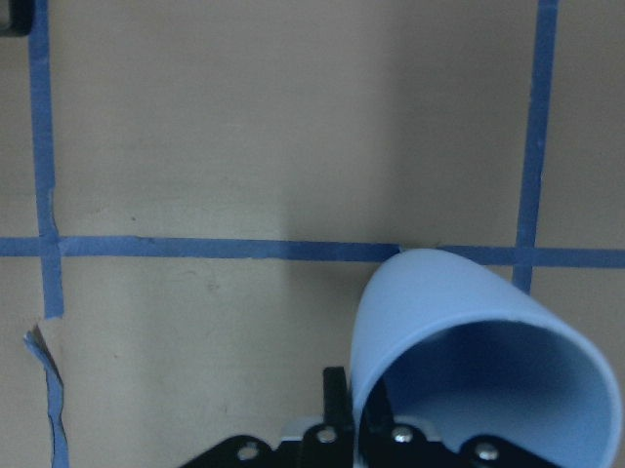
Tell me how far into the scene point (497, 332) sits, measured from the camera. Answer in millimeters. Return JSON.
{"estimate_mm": 209}
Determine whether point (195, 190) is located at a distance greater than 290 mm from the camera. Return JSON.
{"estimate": false}
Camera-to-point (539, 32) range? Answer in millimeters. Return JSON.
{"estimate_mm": 218}
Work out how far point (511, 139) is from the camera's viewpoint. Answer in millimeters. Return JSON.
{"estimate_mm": 225}
